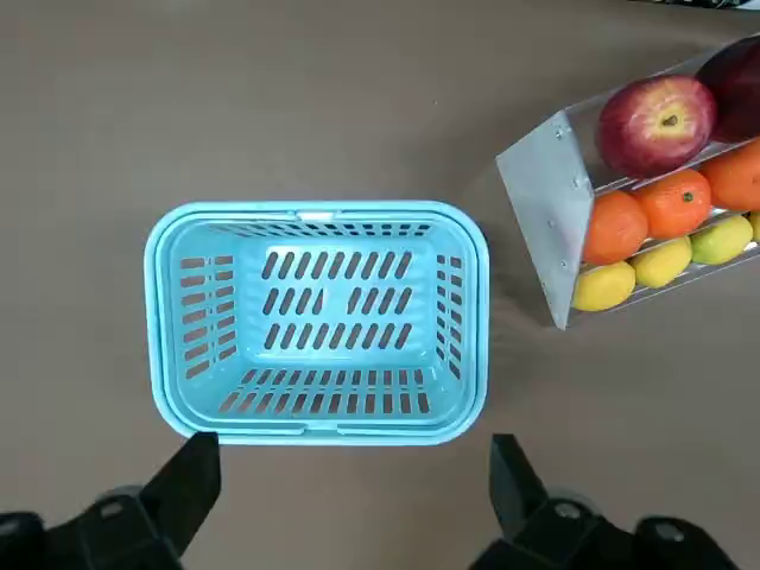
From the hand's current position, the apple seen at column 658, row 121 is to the right.
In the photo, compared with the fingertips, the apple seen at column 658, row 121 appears higher.
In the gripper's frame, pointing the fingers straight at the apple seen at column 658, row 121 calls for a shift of 8.2 in right and 6.0 in up.
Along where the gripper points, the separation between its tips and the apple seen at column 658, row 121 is 8.1 in.
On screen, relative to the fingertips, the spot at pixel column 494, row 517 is lower.
